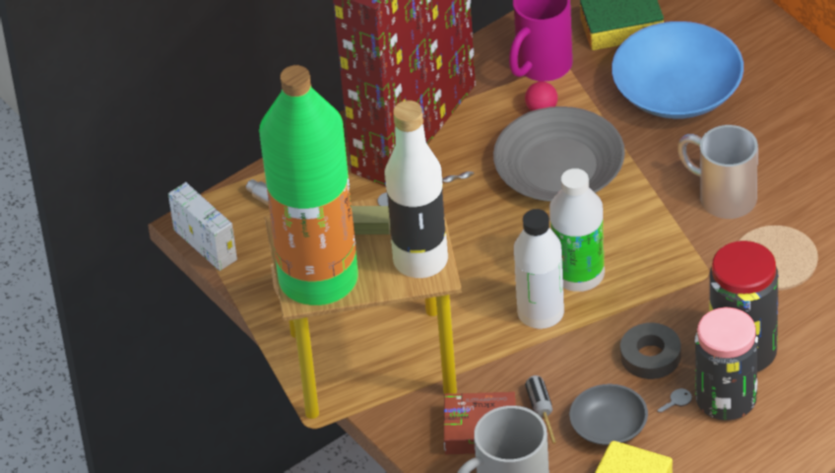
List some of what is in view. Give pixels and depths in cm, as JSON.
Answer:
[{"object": "ball", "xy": [541, 96], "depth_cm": 458.3}, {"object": "mug", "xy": [725, 169], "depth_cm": 441.9}]

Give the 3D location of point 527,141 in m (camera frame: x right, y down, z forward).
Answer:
(0.131, -0.114, 4.571)

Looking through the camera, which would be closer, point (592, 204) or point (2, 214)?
point (592, 204)

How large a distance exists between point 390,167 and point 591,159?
0.514 metres

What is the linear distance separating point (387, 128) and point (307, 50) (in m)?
0.493

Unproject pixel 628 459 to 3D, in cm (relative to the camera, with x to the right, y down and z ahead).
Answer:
(23.2, 24.5, 419.5)

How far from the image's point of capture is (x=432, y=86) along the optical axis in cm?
453.9

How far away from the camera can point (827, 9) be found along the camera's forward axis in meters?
4.622

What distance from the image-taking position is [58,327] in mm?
5668

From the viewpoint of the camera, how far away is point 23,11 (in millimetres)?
4552

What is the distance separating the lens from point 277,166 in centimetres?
402.4

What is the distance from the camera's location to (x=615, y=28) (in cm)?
465.9

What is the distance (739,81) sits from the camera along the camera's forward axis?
457.3cm

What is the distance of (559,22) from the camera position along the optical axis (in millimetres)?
4585

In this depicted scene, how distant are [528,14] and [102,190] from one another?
1.981 feet

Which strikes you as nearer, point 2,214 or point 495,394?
point 495,394

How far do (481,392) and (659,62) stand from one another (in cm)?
55.4

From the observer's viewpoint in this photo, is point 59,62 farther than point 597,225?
Yes
